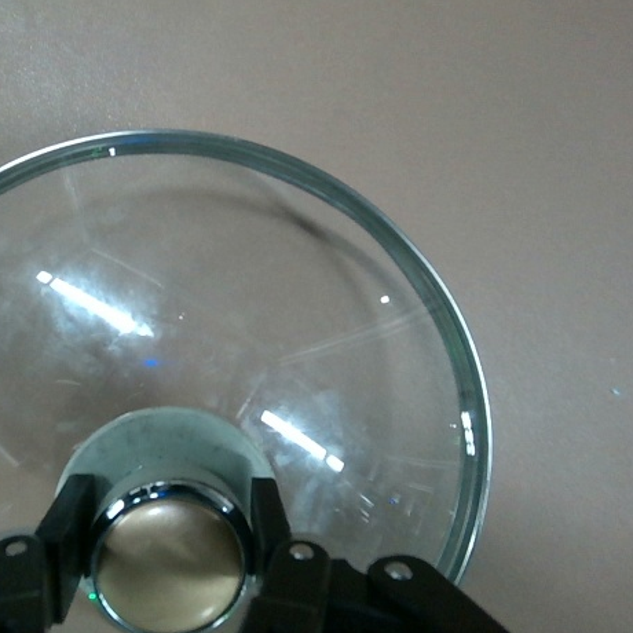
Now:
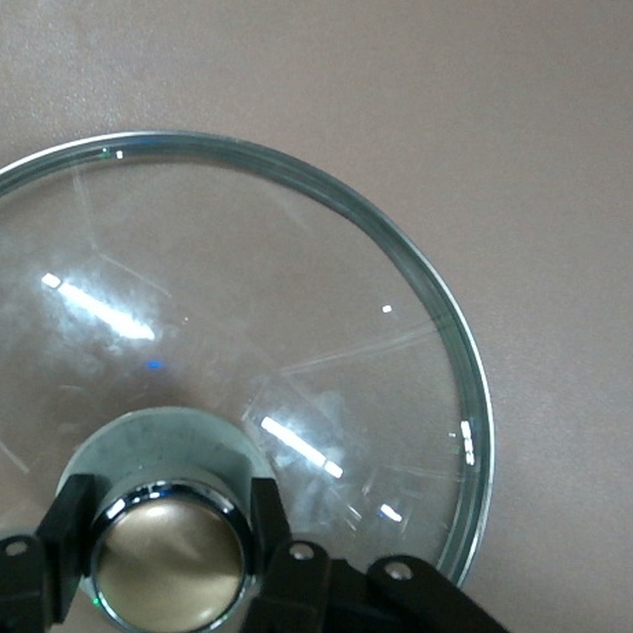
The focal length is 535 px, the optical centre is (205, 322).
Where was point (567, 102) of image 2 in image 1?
[450, 68]
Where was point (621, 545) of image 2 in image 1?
[511, 453]
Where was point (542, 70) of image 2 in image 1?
[427, 41]
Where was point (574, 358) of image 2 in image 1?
[465, 290]
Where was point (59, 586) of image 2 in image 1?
on the gripper
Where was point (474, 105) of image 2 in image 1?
[370, 71]
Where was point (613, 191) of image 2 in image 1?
[492, 145]
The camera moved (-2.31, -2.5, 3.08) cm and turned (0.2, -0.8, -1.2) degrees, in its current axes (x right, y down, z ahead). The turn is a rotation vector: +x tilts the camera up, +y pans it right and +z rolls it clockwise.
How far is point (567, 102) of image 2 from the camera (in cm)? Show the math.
In image 1: (450, 68)
Lens distortion: small
With the camera's turn undone = (450, 68) rotated by (-0.2, 0.8, 1.2) degrees = (464, 74)
Shift in x = 464 - 567 = -103 px
Pixels from centre = 464 - 205 = 259 px
Depth = (focal length × move right - pixels from centre × move ahead) / shift = (535 × (-2.31) - 259 × 3.08) / (-103) = (-1235.85 - 797.72) / (-103) = -2033.57 / (-103) = 19.7 cm
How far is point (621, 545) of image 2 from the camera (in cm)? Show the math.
In image 1: (511, 453)
Lens distortion: small
With the camera's turn undone = (511, 453) rotated by (-0.2, 0.8, 1.2) degrees = (518, 463)
Shift in x = 518 - 621 = -103 px
Pixels from centre = 518 - 205 = 313 px
Depth = (focal length × move right - pixels from centre × move ahead) / shift = (535 × (-2.31) - 313 × 3.08) / (-103) = (-1235.85 - 964.04) / (-103) = -2199.89 / (-103) = 21.4 cm
